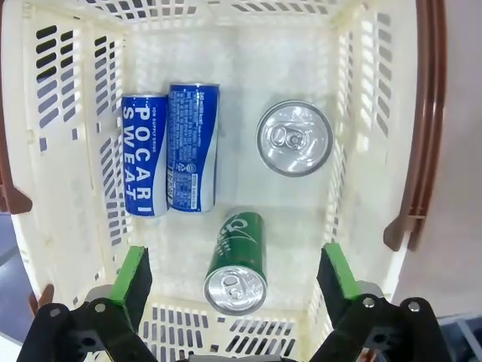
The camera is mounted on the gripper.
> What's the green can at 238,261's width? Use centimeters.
4.7 centimeters
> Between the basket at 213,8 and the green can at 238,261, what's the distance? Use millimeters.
215 millimeters
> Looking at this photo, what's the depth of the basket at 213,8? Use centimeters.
24.0 centimeters
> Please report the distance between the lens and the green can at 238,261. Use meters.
0.242 meters
